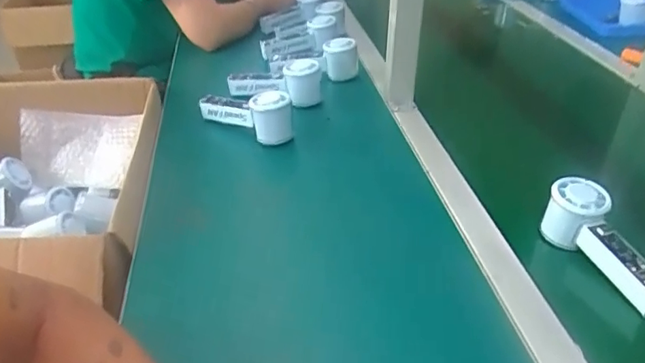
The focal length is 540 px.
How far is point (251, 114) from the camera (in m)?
0.742
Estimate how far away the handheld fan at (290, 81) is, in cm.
85.7
